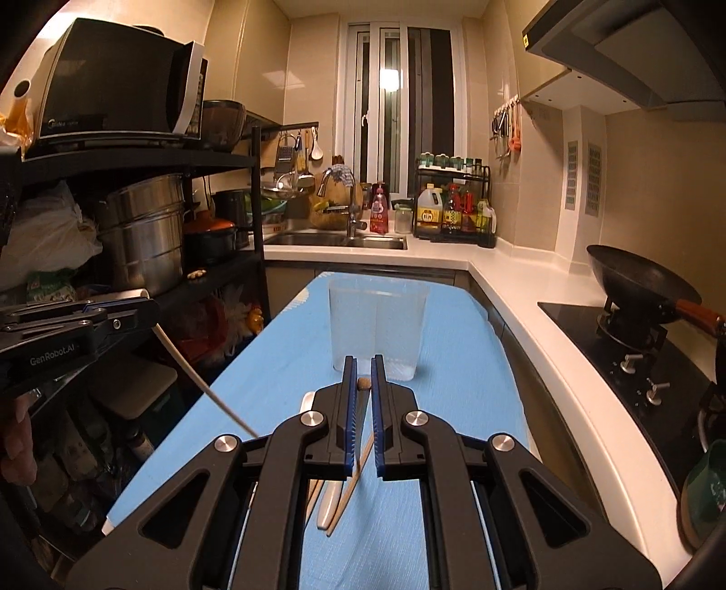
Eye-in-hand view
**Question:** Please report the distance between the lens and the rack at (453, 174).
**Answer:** 128.4 cm.

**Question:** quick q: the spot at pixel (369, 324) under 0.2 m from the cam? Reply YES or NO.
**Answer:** NO.

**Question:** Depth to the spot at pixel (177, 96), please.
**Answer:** 40.5 cm.

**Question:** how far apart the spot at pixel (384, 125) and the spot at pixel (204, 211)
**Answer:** 115.1 cm.

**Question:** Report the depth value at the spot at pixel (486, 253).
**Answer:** 110.7 cm.

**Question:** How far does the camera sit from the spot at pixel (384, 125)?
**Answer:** 142.3 cm.

